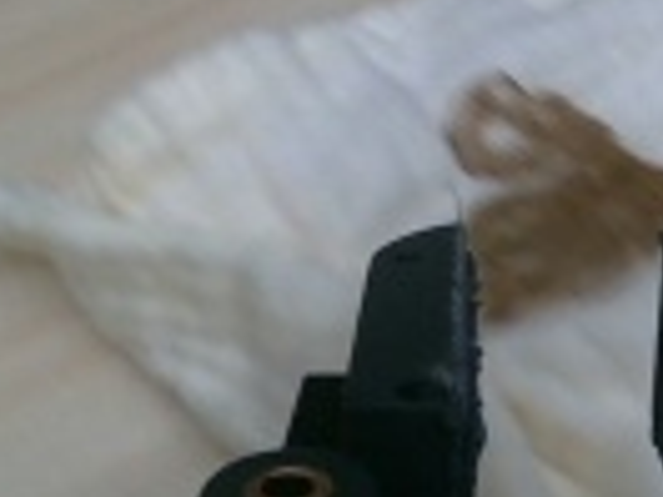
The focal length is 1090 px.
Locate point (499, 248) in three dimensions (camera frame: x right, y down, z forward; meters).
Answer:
(0.028, 0.000, 0.177)

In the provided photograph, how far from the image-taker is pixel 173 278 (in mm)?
177

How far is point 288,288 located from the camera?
0.17m

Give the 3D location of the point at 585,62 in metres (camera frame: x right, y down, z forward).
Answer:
(0.047, -0.034, 0.198)

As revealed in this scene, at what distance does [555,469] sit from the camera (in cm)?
15.5

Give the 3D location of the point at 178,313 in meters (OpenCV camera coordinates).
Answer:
(-0.023, 0.010, 0.177)

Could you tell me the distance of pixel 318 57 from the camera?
0.675ft

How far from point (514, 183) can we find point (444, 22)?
40 millimetres

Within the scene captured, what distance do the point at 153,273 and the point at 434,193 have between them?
0.05m

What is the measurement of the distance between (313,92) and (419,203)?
0.105 feet

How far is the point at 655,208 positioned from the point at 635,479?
0.160 feet

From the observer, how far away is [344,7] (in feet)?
0.70

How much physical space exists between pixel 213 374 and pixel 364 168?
4.5 centimetres

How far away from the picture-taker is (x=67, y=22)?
8.61 inches

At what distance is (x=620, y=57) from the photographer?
0.647ft

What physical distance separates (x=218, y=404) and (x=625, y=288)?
0.216ft

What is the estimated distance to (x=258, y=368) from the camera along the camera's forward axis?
16.9 centimetres

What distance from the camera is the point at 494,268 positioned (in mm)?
175
